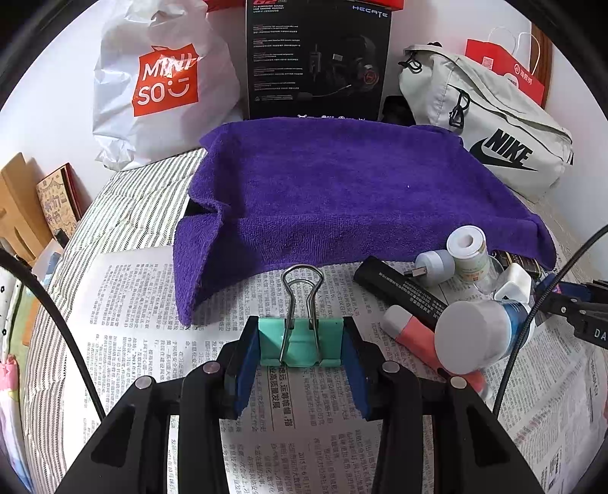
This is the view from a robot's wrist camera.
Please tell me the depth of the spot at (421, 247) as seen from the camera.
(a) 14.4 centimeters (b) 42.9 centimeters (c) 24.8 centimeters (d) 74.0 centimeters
a
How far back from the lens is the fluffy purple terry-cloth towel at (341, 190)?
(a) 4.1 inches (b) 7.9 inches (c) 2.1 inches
b
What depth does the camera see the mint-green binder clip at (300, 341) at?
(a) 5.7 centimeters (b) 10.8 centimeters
b
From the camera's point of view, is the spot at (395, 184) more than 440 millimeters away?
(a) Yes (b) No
b
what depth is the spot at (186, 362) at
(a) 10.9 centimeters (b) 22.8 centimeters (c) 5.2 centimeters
a
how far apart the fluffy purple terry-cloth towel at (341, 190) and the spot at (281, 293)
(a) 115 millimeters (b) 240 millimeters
a
